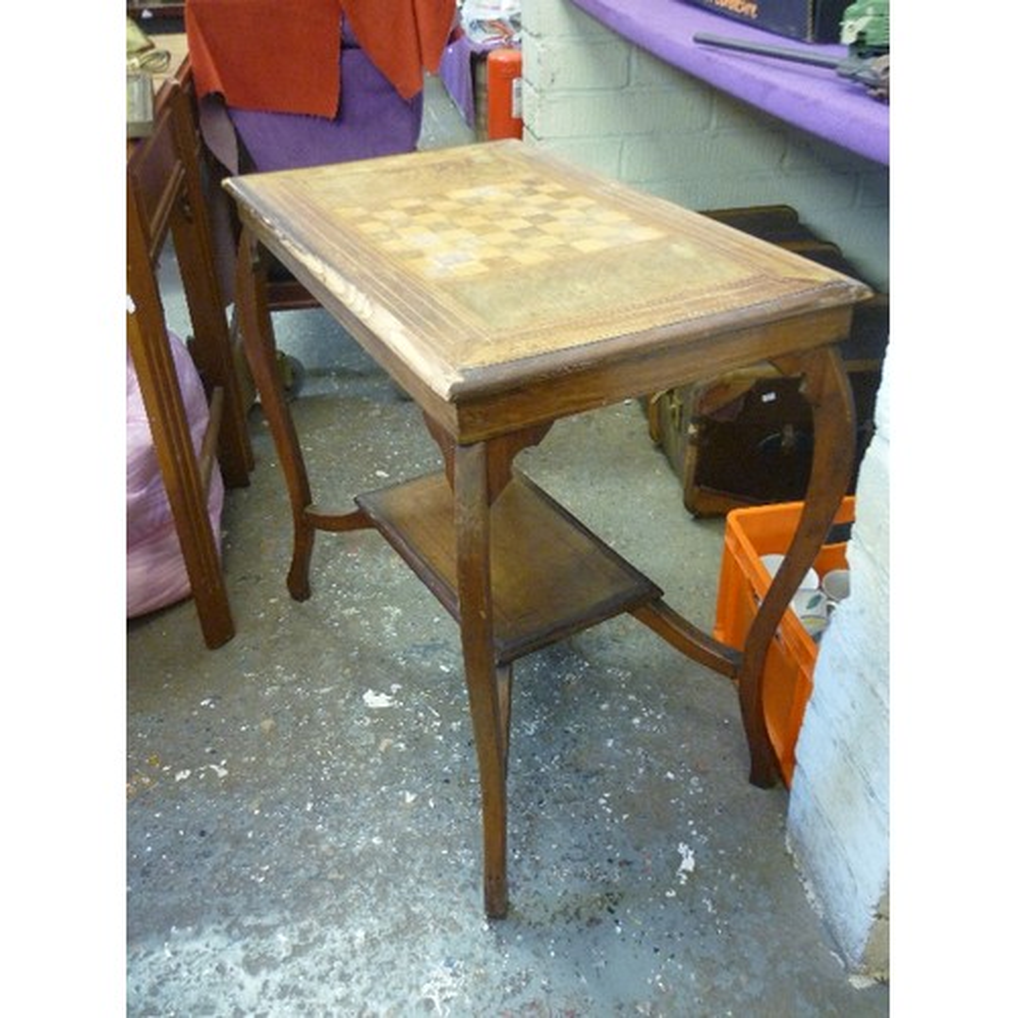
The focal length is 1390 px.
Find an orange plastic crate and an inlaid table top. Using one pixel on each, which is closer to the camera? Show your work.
Orange plastic crate: pixel (790, 630), depth ≈ 185.3 cm
Inlaid table top: pixel (520, 263), depth ≈ 155.6 cm
Comparison: 155.6 < 185.3
Answer: inlaid table top
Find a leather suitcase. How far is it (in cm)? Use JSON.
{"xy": [762, 402], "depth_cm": 228.0}
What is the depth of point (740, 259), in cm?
156.4
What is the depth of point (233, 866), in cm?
182.1
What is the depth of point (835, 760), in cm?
166.4
